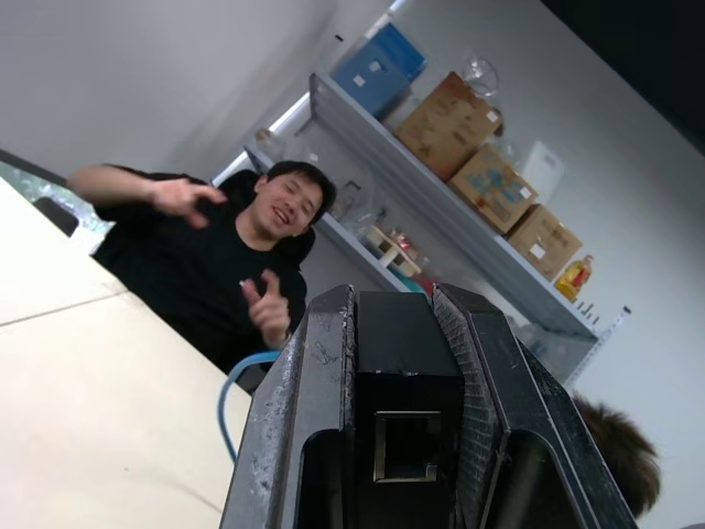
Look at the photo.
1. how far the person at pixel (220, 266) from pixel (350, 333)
roughly 95.6 cm
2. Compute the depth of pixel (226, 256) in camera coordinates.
roughly 100.2 cm
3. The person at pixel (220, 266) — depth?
roughly 98.1 cm
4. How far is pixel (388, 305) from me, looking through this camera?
roughly 9.2 cm
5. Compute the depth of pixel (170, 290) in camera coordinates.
roughly 90.1 cm
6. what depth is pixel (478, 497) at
roughly 6.3 cm
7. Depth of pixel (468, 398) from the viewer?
roughly 6.9 cm
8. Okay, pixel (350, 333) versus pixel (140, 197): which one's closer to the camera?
pixel (350, 333)
